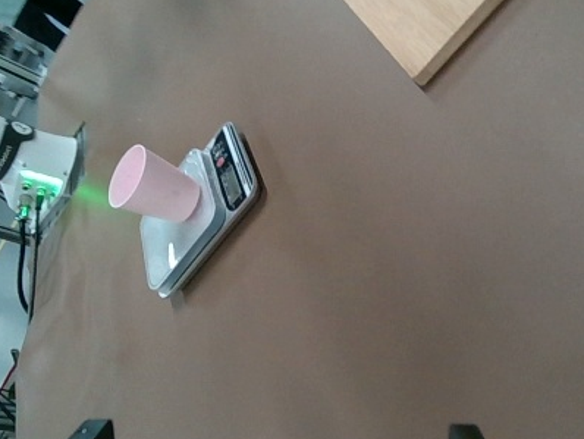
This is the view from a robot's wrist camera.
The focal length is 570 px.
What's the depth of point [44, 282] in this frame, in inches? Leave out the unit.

44.7

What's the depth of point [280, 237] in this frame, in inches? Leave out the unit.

23.7

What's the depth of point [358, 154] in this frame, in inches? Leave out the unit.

21.7

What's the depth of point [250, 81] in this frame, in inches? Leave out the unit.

30.2

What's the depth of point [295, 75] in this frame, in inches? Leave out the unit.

27.0

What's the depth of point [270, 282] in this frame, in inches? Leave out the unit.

23.1

